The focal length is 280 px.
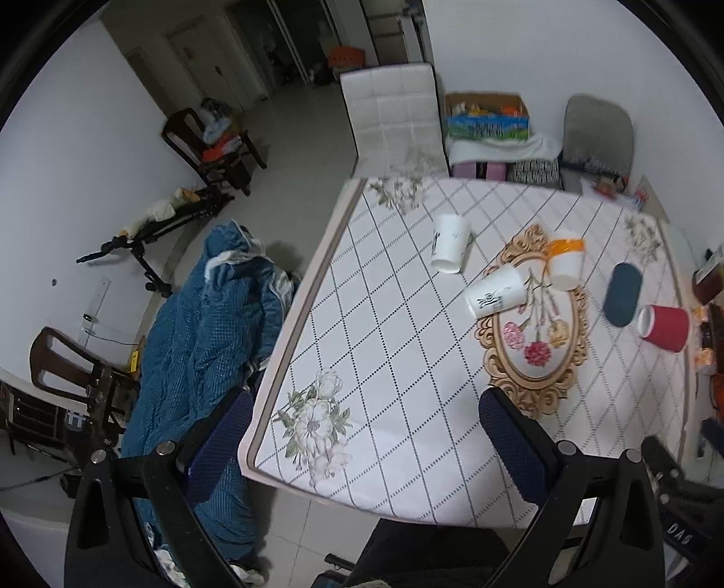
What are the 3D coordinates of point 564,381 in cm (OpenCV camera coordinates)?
(32.7, 12.3, 35.8)

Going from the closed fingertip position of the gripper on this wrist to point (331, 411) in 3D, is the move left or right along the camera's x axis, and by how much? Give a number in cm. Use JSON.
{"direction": "left", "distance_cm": 5.5}

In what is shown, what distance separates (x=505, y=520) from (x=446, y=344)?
31.4 centimetres

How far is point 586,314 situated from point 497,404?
0.457 m

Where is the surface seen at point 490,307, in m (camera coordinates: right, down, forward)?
(0.196, 0.001, 0.403)

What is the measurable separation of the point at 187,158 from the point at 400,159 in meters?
1.835

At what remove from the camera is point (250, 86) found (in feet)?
10.315

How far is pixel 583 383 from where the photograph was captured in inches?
13.54

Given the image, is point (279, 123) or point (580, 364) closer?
point (580, 364)

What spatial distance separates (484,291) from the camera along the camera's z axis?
40.1 centimetres

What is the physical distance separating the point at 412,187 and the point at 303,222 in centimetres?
126.7

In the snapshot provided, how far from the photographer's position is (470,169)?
1016mm

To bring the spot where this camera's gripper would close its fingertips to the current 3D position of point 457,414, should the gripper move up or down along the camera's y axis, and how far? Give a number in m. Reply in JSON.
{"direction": "down", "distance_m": 0.130}

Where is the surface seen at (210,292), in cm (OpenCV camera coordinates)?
(-54.8, -4.8, 87.9)

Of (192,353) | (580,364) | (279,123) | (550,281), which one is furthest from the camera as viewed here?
(279,123)

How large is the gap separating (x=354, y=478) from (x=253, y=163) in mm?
2819

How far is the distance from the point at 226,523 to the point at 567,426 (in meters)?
1.102

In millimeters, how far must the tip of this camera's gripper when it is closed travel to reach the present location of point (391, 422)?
316

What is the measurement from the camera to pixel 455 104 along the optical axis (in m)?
0.965

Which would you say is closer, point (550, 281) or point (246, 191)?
point (550, 281)

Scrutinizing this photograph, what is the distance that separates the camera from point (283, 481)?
39.8cm

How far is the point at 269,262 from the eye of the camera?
103.8cm

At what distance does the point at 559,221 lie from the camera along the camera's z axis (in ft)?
1.574

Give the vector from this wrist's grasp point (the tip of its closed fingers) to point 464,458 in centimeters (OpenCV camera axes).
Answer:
(15.0, 19.4, 22.3)

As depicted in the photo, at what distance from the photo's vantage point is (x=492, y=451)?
347 mm

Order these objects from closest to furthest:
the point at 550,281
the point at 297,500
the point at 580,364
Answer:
the point at 580,364
the point at 550,281
the point at 297,500

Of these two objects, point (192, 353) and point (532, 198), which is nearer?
point (532, 198)
